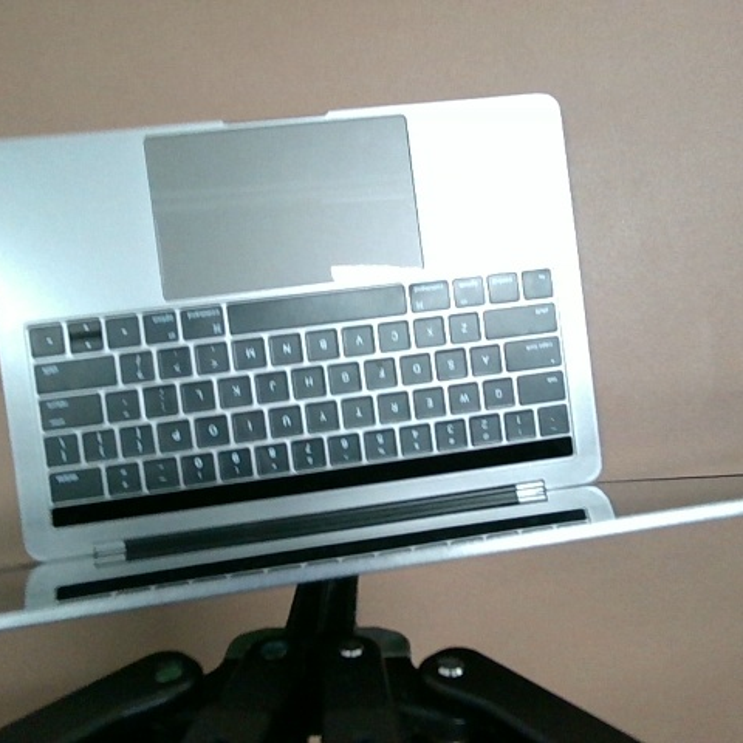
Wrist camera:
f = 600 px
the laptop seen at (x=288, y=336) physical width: 30.3 cm
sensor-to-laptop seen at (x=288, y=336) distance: 30.9 cm
